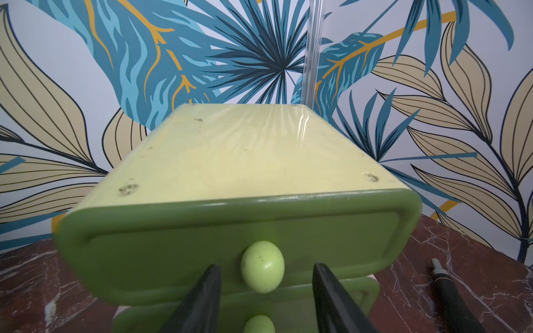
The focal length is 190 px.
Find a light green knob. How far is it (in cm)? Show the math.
Location: (261, 262)
Edge pixels: (241, 267), (284, 267)
Span in pixels = 284 - 241 = 43 px
Real span ≈ 2.3 cm
Depth = focal length * real span / span in pixels = 190 * 2.3 / 43 = 10.2 cm
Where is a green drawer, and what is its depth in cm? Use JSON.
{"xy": [287, 304], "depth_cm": 13.4}
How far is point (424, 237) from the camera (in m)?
0.375
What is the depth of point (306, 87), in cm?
64.4
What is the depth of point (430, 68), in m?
0.405
